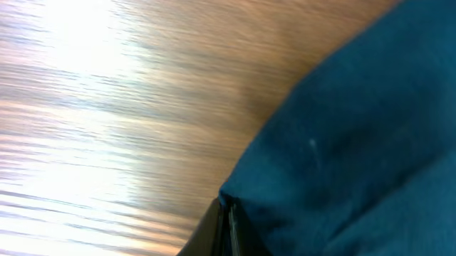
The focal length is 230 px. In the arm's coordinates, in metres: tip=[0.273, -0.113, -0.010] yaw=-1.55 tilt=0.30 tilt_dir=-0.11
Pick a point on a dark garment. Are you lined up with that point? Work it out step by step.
Dark garment: pixel (340, 182)
Spot straight below the gripper: (226, 205)
Offset right in the picture ≈ 0.049 m
Offset up in the picture ≈ 0.010 m
Picture right, in the arm's axes = (cos(yaw), sin(yaw)) = (cos(-1.55), sin(-1.55)) = (0.021, -1.000)
Picture up, in the arm's axes = (-sin(yaw), cos(yaw)) = (1.000, 0.021)
Move = offset right · picture right + offset up · picture up = 0.049 · (0.021, -1.000) + 0.010 · (1.000, 0.021) = (0.011, -0.049) m
Target = tip + move = (0.273, -0.113) + (0.011, -0.049) = (0.284, -0.162) m
Distance to move = √(0.011² + (-0.049)²) = 0.050 m
Lined up (within 0.02 m)? 0.050 ≥ 0.02, so no
